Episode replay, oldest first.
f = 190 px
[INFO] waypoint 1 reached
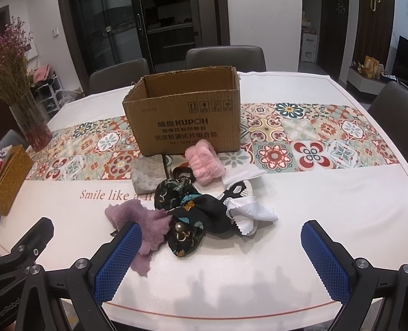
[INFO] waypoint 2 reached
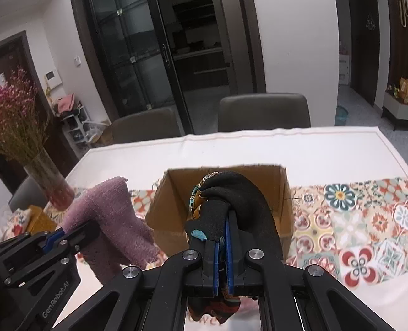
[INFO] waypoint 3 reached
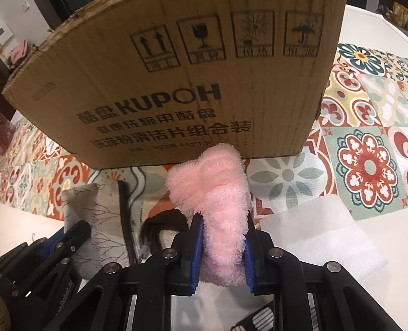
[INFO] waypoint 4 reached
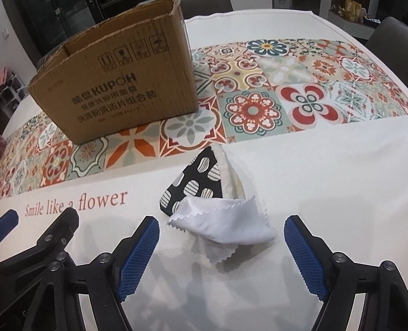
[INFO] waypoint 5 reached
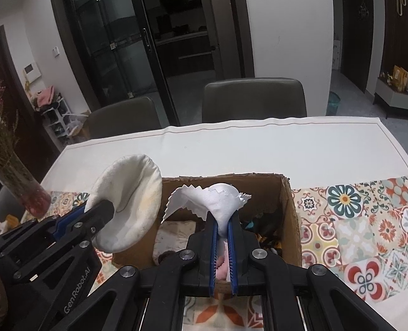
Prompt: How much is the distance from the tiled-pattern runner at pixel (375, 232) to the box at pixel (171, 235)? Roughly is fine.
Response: Straight line: 430 mm.

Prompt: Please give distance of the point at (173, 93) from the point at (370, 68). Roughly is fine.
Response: 2950 mm or so.

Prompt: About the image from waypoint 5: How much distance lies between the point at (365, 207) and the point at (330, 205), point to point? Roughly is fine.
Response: About 94 mm apart.

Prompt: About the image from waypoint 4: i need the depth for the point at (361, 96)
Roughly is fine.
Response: Close to 246 mm.

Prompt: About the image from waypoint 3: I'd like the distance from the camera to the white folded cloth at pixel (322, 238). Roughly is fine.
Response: 119 mm.

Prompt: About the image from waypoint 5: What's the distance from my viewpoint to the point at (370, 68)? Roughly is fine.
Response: 1639 mm, roughly.

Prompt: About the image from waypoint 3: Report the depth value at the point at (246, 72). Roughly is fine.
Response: It's about 84 mm away.

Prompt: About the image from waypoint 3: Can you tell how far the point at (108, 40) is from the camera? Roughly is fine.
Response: Depth: 66 mm.

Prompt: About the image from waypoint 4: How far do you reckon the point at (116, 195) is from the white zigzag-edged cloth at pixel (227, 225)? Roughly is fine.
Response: Looks like 165 mm.

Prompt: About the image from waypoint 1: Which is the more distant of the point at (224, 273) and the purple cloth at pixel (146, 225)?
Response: Looks like the purple cloth at pixel (146, 225).

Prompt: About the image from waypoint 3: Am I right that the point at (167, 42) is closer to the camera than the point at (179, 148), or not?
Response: Yes

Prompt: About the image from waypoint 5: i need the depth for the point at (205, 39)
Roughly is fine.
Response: It's about 2794 mm away.

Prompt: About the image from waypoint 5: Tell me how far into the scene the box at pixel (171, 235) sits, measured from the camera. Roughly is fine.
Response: 344 mm, roughly.

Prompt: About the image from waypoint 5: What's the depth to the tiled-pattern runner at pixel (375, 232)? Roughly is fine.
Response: 271 mm, roughly.

